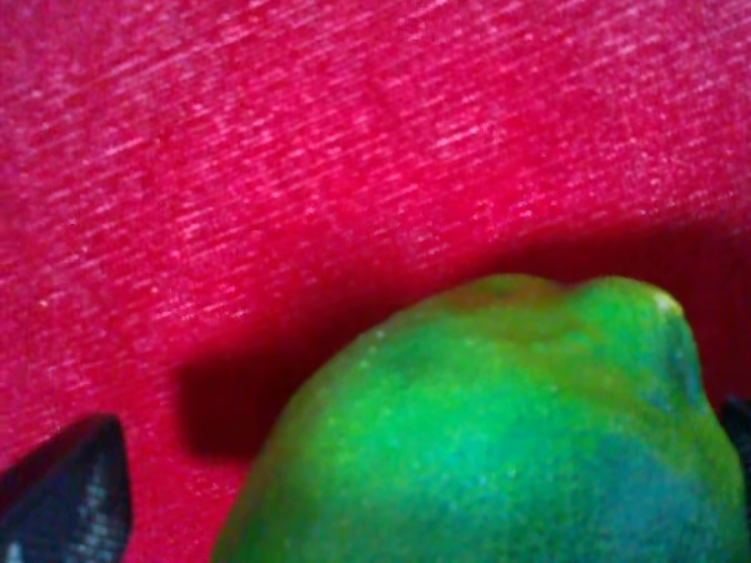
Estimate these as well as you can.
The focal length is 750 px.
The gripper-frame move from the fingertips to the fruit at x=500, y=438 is 0.5 cm right, 3.0 cm up and 3.6 cm back.
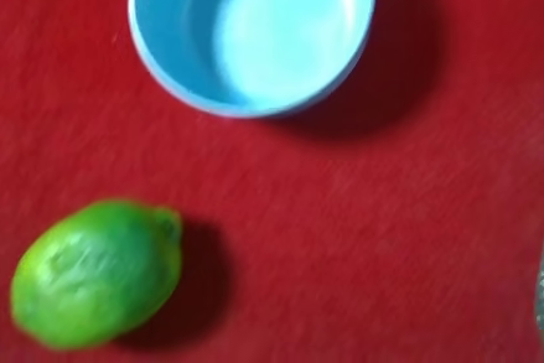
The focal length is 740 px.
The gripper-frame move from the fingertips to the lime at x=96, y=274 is 6.2 cm left, 13.3 cm down and 17.4 cm forward.
